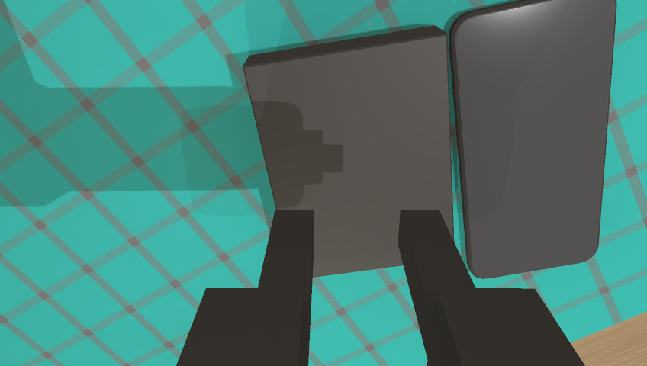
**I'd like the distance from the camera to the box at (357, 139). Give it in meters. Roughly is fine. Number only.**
0.22

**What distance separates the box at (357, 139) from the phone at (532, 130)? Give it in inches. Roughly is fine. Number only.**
4

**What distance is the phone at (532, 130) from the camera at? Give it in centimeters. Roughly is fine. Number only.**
23

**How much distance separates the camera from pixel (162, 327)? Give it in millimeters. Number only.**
299

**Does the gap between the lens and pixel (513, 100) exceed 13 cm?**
Yes

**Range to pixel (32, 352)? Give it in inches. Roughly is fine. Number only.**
12

